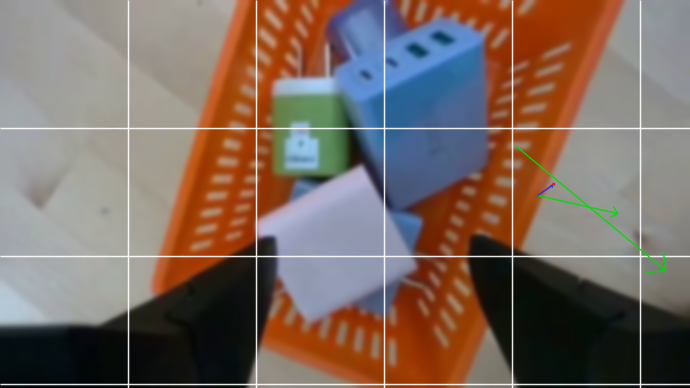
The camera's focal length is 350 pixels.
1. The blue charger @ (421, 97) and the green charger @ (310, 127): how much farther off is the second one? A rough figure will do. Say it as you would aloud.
Two centimetres.
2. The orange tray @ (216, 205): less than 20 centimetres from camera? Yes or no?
Yes.
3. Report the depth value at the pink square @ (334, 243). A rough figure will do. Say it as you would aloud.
Twelve centimetres.
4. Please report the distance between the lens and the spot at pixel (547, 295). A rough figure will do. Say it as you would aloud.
Seven centimetres.
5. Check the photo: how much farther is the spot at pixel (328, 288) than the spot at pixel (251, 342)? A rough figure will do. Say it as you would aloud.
Four centimetres.
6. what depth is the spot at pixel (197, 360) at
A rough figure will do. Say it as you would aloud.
Six centimetres.
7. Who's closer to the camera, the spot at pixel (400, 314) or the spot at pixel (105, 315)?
The spot at pixel (400, 314).
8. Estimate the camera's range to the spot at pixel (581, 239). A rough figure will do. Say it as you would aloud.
Seventeen centimetres.
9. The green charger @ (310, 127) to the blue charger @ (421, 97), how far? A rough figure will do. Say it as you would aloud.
Four centimetres.
